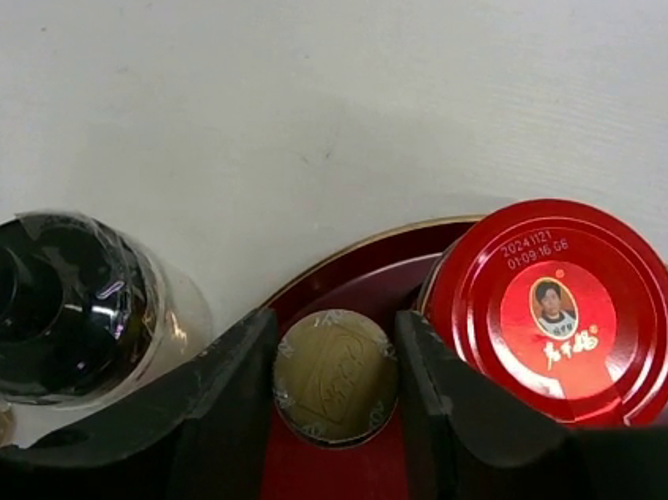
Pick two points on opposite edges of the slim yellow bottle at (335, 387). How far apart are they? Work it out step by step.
Physical size ≈ 3.0 cm
Endpoints: (335, 309), (335, 447)
Size in pixels = 447 − 309 = 138 px
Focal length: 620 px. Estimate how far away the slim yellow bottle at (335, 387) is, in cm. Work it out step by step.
Depth = focal length × physical size ÷ size in pixels = 620 × 3.0 ÷ 138 = 13.5 cm
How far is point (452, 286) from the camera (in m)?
0.156
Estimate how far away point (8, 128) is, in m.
0.300
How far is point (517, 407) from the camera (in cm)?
8.6
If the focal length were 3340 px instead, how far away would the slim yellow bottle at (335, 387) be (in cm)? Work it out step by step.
Depth = focal length × physical size ÷ size in pixels = 3340 × 3.0 ÷ 138 = 72.6 cm
